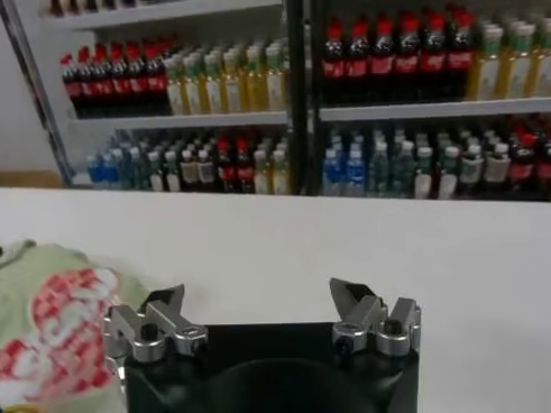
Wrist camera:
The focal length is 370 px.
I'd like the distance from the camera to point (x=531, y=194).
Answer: ~121.8 centimetres.
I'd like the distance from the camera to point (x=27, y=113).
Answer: ~213.7 centimetres.
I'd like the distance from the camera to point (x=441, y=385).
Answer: ~30.3 centimetres.
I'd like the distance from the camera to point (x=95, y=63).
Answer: ~131.3 centimetres.
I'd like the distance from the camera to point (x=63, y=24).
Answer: ~124.7 centimetres.
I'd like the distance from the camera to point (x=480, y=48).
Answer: ~110.0 centimetres.
